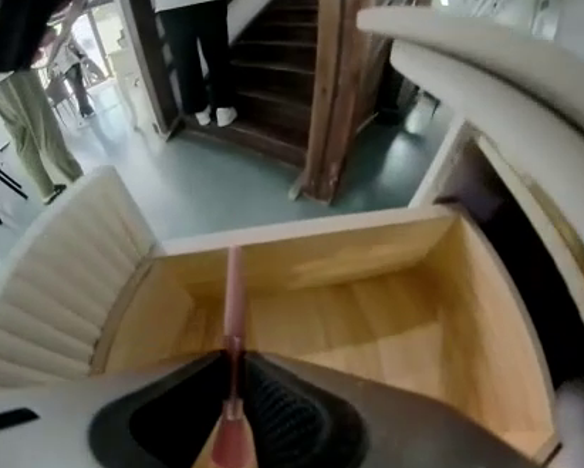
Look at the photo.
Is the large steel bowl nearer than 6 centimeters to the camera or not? I can't find the large steel bowl in this picture.
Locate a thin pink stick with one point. x=232, y=292
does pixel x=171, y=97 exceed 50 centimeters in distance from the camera Yep.
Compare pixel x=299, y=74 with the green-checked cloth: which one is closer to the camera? This image doesn't seem to have a green-checked cloth in it.
